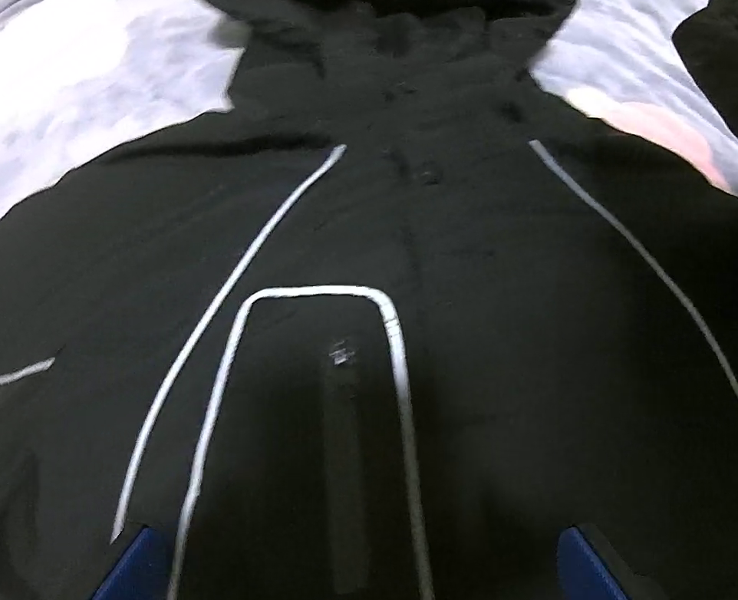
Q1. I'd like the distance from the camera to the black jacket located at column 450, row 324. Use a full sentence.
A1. The depth at the black jacket located at column 450, row 324 is 20.6 centimeters.

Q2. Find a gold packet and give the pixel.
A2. I don't see any gold packet in this image.

